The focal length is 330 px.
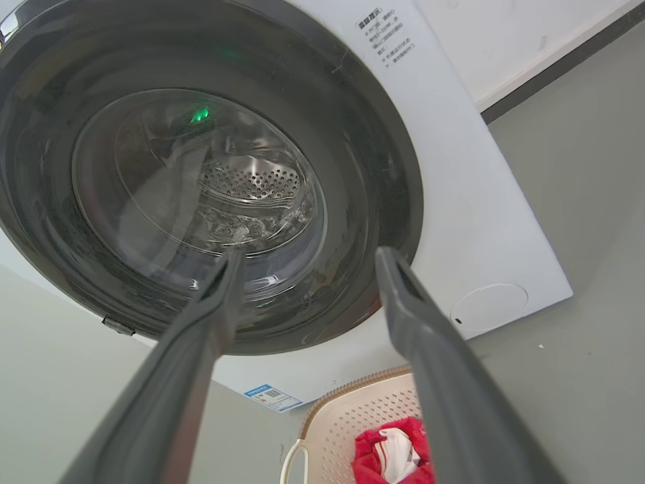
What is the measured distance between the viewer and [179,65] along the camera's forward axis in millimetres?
275

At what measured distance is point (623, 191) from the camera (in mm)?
577

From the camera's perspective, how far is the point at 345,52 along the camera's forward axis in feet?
0.822

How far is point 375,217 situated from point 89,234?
1.201 ft

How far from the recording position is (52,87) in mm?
287

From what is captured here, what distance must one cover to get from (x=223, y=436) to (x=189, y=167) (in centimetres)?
81.3

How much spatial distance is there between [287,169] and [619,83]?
791mm

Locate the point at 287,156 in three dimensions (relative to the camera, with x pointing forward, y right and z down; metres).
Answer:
(0.397, -0.042, -0.103)

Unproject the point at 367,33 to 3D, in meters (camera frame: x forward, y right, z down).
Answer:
(0.285, 0.039, -0.181)

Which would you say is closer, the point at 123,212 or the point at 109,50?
the point at 109,50

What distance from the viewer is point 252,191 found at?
43.9 cm

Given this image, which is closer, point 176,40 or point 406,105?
point 176,40

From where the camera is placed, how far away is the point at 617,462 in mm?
391

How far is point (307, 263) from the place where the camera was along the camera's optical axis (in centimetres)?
44.8

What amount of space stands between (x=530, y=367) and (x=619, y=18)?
2.815 ft

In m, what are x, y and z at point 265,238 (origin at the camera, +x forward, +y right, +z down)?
(0.478, -0.084, -0.005)

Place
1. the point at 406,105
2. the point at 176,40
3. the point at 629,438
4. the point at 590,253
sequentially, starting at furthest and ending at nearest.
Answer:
the point at 590,253
the point at 629,438
the point at 406,105
the point at 176,40

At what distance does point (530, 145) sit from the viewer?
79.0 centimetres

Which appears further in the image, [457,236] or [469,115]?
[457,236]

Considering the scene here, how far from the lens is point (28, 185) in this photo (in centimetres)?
35.5

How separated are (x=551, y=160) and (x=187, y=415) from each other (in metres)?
0.862

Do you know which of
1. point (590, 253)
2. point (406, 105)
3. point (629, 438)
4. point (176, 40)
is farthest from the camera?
point (590, 253)

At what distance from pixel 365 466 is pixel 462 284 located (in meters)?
0.341
